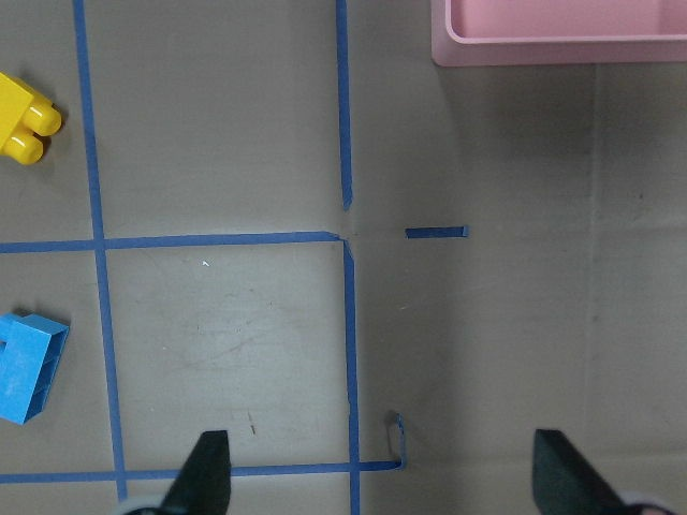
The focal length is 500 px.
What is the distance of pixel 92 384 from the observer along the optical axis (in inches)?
19.55

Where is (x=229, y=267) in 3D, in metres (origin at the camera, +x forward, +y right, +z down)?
(0.483, -0.114, 0.008)

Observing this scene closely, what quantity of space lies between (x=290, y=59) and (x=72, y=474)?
46.8 centimetres

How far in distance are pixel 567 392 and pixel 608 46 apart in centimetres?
32.4

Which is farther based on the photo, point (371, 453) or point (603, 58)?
point (371, 453)

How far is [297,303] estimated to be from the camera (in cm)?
48.8

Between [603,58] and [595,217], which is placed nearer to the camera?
[603,58]

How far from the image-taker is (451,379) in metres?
0.501

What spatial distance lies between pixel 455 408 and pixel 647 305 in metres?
0.217

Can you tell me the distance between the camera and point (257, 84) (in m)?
0.462

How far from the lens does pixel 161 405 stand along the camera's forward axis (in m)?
0.499

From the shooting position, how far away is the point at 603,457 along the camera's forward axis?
51.4cm

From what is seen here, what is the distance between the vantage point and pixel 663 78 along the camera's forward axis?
0.467m

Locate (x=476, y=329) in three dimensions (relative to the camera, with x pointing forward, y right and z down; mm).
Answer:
(495, 129, 70)

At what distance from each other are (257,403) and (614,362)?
0.363m

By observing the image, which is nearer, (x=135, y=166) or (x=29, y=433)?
(x=135, y=166)

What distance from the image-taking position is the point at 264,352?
0.494 metres
